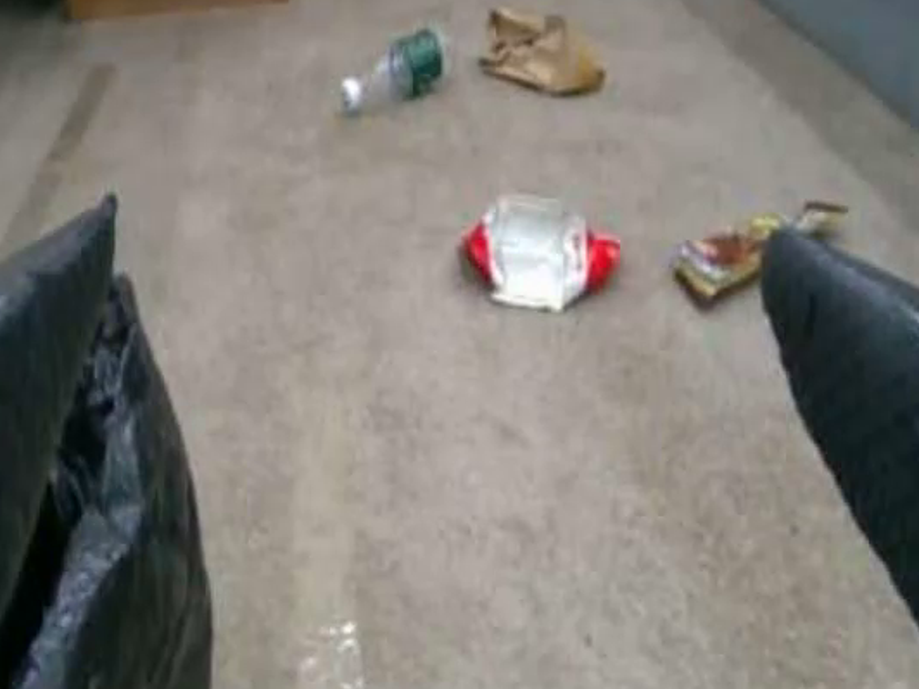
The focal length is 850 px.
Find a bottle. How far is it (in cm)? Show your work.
Location: (413, 61)
Edges: (341, 94), (445, 53)
Size in pixels = √((445 − 341)² + (94 − 53)²) = 112 px
Real size ≈ 15.6 cm
Depth = focal length × real size / size in pixels = 850 × 15.6 / 112 = 118.4 cm
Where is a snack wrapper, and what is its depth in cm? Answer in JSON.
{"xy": [529, 247], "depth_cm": 81.0}
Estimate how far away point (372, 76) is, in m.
1.153
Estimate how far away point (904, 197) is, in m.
0.910
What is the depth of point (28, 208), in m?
1.011
